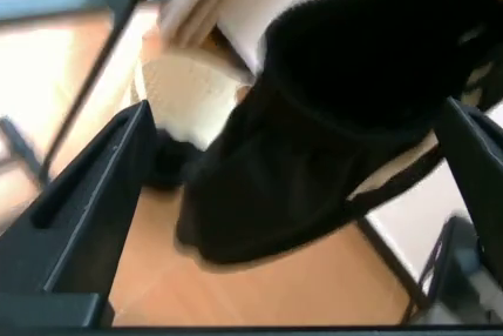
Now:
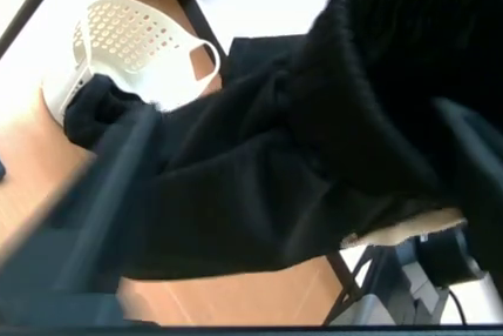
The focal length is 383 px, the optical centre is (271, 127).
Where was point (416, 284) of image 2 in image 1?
[486, 296]
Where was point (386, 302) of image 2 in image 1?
[453, 312]
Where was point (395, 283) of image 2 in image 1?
[463, 294]
